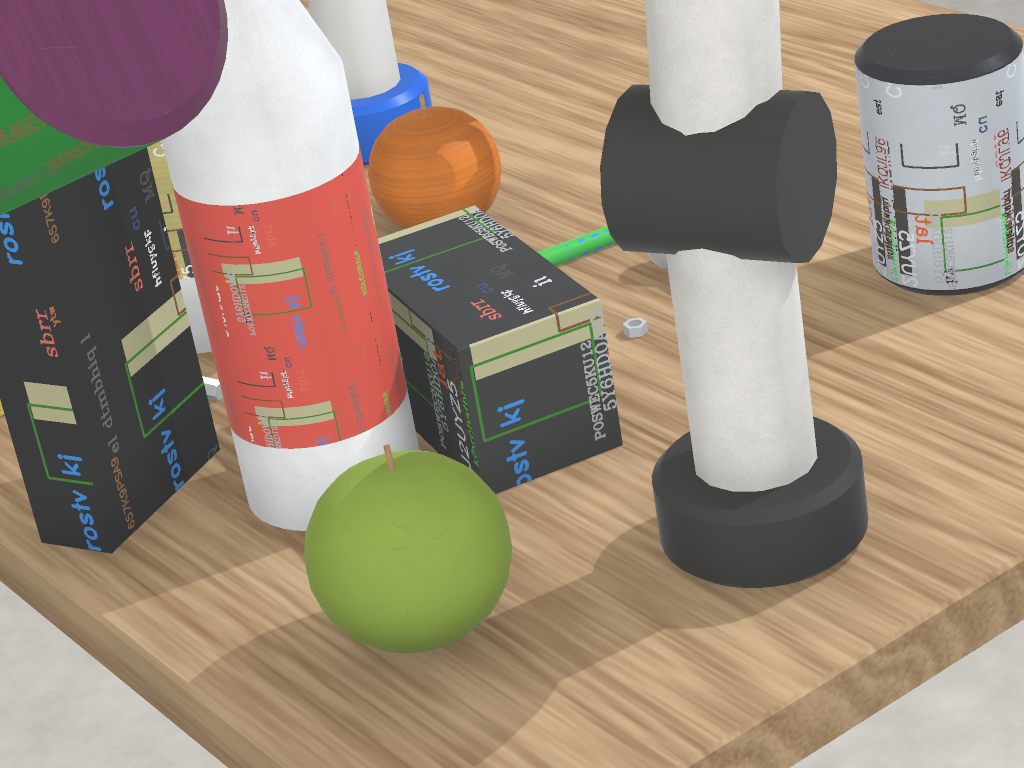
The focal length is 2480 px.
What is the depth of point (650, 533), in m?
0.989
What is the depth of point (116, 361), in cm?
102.8
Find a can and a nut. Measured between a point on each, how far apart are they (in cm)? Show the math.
Can: at (944, 152), depth ≈ 108.7 cm
Nut: at (635, 327), depth ≈ 113.4 cm
Difference in the image plane ≈ 15.3 cm
Depth difference = 113.4 - 108.7 = 4.7 cm
Distance = √(difference in the image plane² + depth difference²) = √(15.3² + 4.7²) = 16.0 cm
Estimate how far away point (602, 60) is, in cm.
144.3
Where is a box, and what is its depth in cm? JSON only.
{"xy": [498, 350], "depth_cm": 100.7}
